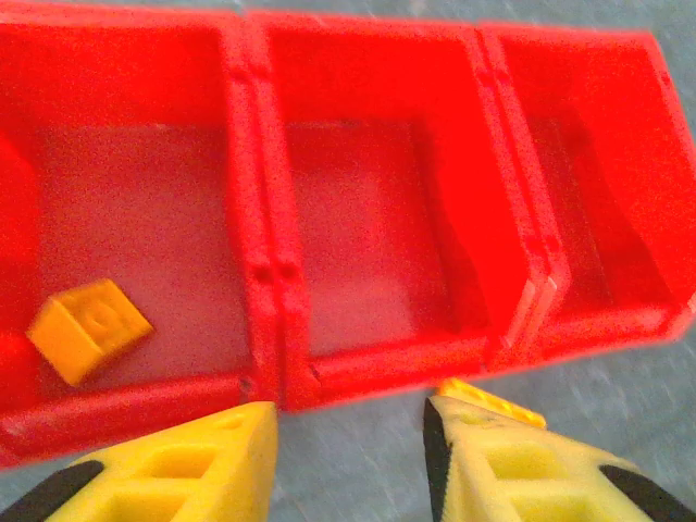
Which is closer to where the photo was taken from, the bins seen at (265, 249) or the spot at (477, 196)?
The bins seen at (265, 249), by the look of it.

I'd like to know the distance between the bins seen at (265, 249) and the spot at (146, 70). No need to be exact.
It comes to 11 centimeters.

Which of the spot at (666, 149) and the spot at (574, 231) is at the greater distance from the camera?
The spot at (574, 231).

Depth reading at the spot at (631, 272)? No need to be exact.
27 centimeters, roughly.

Quick one: depth of the spot at (346, 320)? No need to be exact.
Approximately 24 centimeters.

What's the depth to the spot at (146, 70)? No need to be exact.
The camera is 20 centimeters from the spot at (146, 70).

What depth does the camera see the spot at (265, 328) at? No need to be exact.
16 centimeters from the camera.

